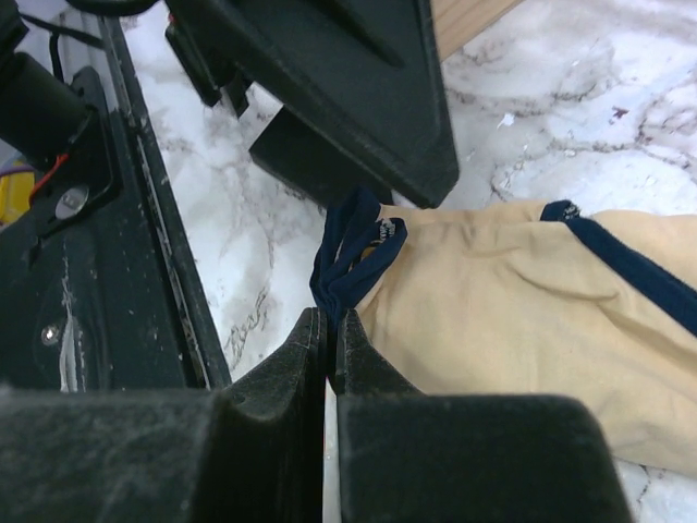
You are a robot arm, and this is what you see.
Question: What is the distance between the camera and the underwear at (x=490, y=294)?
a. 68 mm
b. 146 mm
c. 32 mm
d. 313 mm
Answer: b.

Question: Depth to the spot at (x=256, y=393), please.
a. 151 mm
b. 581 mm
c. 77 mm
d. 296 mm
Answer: c.

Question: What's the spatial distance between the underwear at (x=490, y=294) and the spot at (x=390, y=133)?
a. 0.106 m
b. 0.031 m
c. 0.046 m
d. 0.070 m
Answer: d.

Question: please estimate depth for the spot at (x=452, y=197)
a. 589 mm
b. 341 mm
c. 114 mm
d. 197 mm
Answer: d.

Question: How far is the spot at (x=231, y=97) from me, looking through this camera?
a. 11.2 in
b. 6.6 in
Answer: b.

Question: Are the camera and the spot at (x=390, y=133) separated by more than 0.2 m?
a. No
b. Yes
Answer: a.

